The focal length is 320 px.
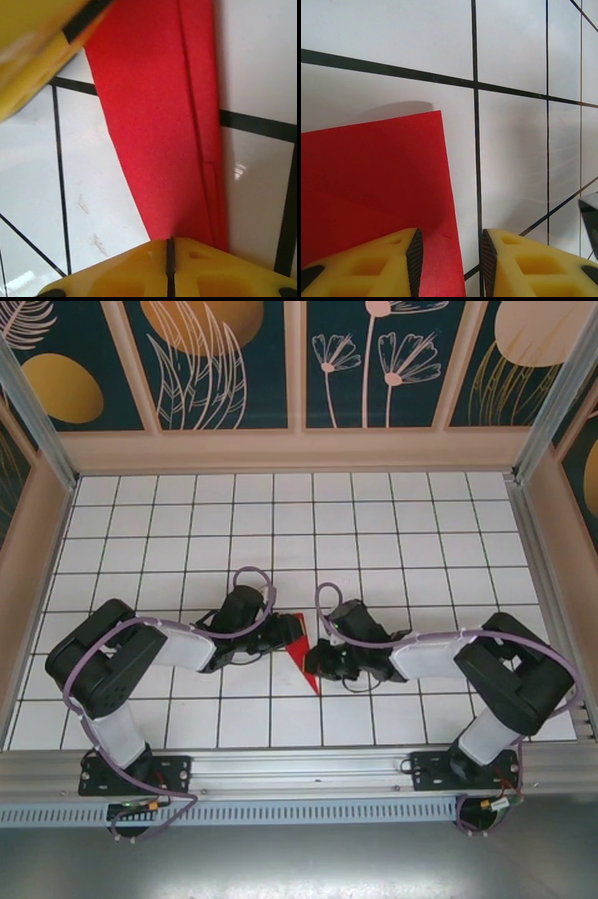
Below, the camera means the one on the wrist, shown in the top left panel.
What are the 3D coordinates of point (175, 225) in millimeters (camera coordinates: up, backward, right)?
(-23, -94, 8)

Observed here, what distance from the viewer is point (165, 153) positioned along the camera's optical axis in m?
0.090

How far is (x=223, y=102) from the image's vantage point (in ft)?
0.249

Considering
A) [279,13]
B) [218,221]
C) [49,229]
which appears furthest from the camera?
[49,229]

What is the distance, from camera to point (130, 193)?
4.38 inches

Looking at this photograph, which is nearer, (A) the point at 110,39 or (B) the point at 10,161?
(A) the point at 110,39

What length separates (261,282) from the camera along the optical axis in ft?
0.213

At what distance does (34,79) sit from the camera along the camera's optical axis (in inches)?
3.70

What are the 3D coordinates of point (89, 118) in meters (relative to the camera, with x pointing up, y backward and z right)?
(0.011, -0.118, -0.022)

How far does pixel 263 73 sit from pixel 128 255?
5.3cm

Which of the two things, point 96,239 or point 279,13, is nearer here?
point 279,13

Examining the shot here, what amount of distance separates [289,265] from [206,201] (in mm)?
25

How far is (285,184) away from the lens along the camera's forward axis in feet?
0.228

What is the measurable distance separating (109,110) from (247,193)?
0.166 feet

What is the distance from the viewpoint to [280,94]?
0.066 meters

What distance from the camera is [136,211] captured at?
0.364 feet

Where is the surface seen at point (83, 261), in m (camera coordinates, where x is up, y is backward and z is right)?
(-0.052, -0.149, -0.030)

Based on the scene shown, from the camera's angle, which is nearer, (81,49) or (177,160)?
(177,160)

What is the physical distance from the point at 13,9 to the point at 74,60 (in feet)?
0.234

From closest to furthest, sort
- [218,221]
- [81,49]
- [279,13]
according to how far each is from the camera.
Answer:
[279,13] → [218,221] → [81,49]

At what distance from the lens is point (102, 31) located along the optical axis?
95 millimetres

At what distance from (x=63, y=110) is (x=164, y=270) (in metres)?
0.081

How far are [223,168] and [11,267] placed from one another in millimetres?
207
